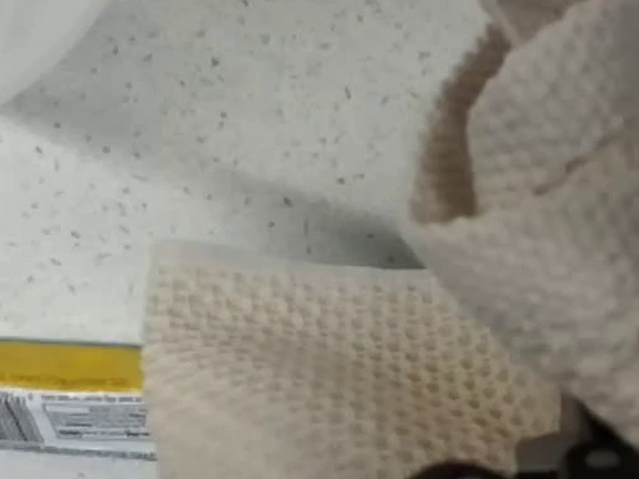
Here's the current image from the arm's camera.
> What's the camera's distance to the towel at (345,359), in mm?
169
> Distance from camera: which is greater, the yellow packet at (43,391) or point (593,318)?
yellow packet at (43,391)
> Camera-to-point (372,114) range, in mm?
288
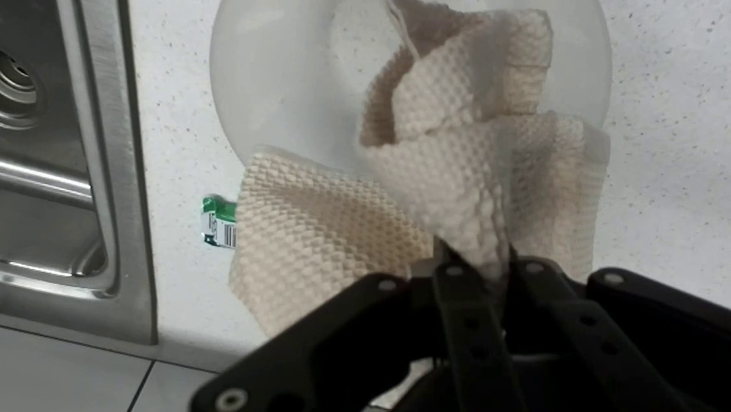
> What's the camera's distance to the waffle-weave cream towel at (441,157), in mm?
136
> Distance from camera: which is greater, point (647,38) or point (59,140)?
point (59,140)
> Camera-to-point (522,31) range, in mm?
153
